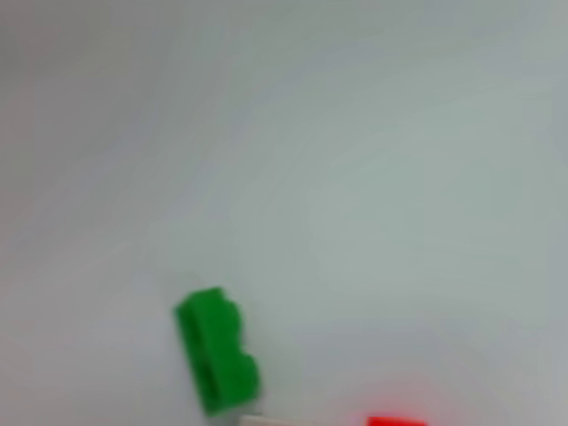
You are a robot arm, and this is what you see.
The z-distance from the camera to the surface at (176, 300) is 25.8 cm.
The surface at (493, 174) is at a depth of 24.9 cm.
From the lens, the surface at (301, 267) is about 25.4 cm away.
The surface at (493, 174) and the surface at (526, 327) sit about 4.2 cm from each other.
The distance between the lens and the surface at (127, 307) is 26.0 cm.
The camera sees the surface at (526, 327) at a depth of 24.1 cm.
The distance from the surface at (301, 267) to the surface at (176, 300) is 3.6 cm.
The estimated depth of the surface at (306, 425) from the camera is 24.5 cm.
